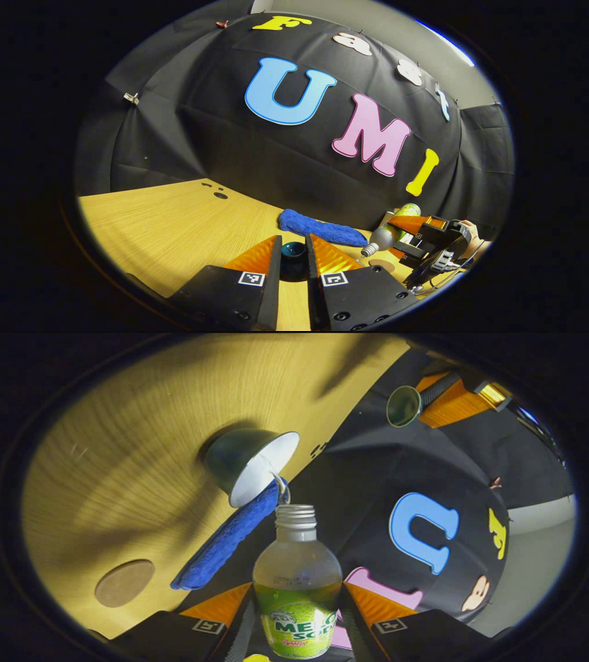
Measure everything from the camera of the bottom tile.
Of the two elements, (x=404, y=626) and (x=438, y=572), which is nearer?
(x=404, y=626)

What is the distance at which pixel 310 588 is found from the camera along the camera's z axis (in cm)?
9.3

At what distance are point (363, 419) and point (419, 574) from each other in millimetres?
572

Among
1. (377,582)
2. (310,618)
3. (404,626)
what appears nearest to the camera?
(404,626)

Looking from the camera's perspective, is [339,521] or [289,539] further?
[339,521]

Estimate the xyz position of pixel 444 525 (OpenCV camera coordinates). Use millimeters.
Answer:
(478, 87, 446)

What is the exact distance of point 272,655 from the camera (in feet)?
0.927

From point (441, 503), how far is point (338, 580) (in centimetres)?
58.9

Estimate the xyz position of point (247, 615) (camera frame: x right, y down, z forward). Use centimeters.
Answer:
(-2.9, 7.9, 8.6)

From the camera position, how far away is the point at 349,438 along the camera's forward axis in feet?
1.796

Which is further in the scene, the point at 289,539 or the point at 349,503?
the point at 349,503

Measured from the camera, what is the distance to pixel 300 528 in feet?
0.367

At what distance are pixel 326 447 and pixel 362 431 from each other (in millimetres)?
132

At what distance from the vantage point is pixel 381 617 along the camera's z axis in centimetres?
6.9

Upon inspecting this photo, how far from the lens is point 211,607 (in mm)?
83

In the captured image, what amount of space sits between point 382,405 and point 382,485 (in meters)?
0.297

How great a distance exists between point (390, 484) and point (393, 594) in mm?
375

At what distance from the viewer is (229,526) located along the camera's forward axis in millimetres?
300

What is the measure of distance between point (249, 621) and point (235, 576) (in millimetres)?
384

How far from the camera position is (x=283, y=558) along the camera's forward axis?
0.341 ft

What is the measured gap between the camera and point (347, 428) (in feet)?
1.778

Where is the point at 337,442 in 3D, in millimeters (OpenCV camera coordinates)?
(137, -202, 563)

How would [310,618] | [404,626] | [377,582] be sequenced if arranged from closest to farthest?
[404,626] < [310,618] < [377,582]
